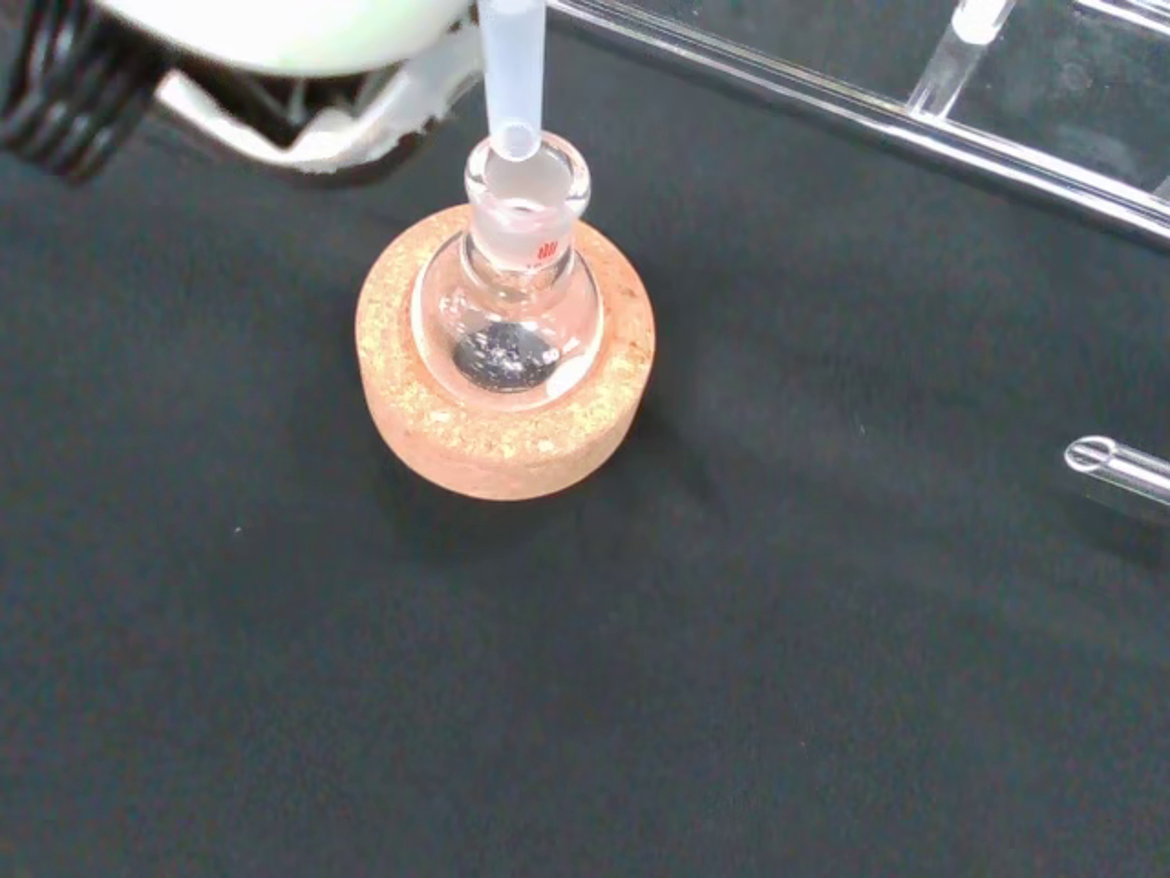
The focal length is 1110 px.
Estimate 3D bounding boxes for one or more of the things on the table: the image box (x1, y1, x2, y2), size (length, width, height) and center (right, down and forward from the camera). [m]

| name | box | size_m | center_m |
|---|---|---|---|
| clear glass tube | [411, 134, 603, 412] | [0.048, 0.034, 0.092] | [-0.019, -0.031, 0.277] |

